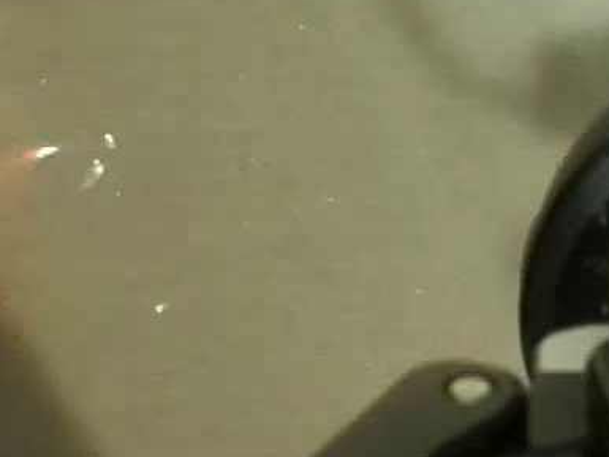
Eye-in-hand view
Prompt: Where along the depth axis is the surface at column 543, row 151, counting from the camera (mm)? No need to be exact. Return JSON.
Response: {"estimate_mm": 394}

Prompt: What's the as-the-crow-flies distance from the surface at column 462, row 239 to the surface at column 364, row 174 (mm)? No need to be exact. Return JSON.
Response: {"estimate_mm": 42}

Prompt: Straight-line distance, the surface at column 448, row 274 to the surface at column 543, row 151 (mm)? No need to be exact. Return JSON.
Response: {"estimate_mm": 63}

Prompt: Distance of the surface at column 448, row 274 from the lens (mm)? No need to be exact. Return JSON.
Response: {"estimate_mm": 428}

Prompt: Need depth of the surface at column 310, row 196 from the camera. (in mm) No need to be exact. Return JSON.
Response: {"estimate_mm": 437}

